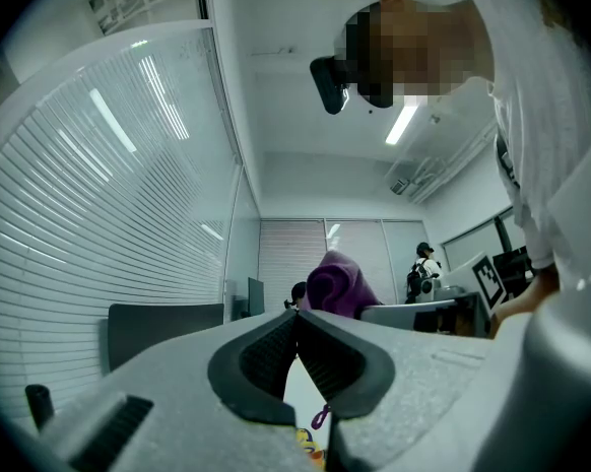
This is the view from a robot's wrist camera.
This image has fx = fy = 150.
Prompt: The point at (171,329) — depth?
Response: 0.44 metres

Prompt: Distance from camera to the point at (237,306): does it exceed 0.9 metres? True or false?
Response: true

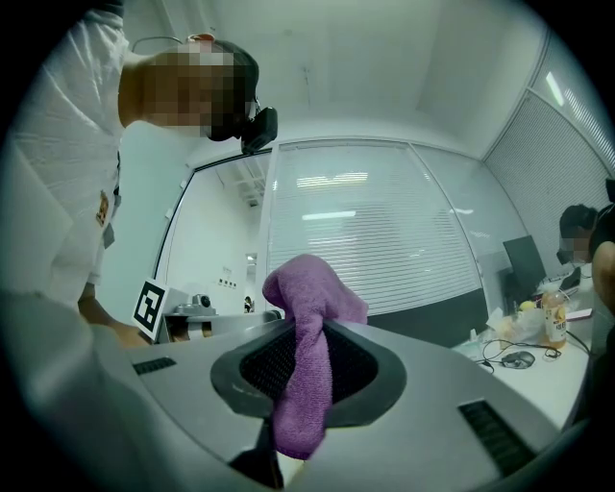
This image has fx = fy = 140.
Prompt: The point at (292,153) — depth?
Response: 1.15 metres

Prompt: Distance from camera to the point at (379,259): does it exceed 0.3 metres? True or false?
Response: true

